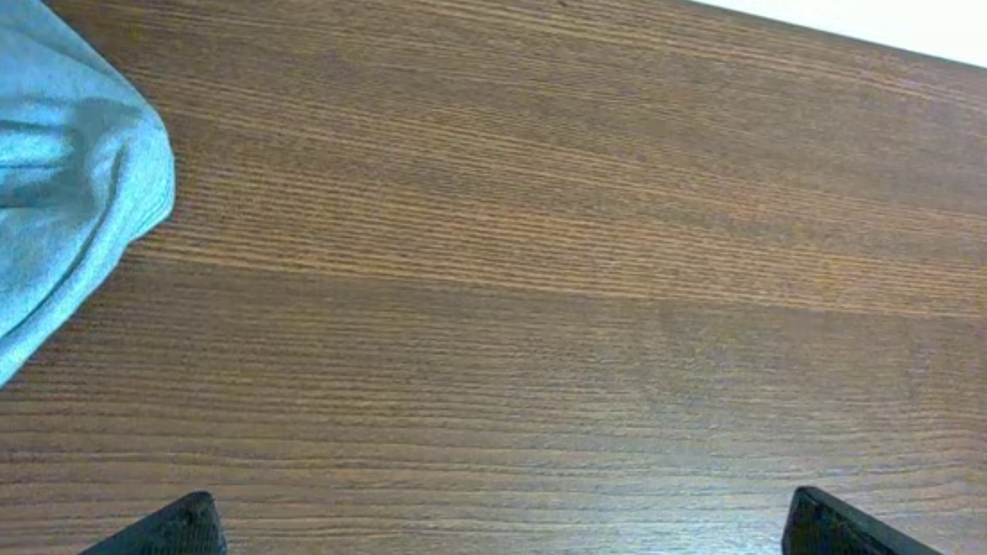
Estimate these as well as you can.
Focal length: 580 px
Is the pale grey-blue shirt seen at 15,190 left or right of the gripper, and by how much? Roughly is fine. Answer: Close to 17 cm left.
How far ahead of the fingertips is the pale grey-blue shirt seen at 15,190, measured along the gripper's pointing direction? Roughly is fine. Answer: I'd say 13 cm.
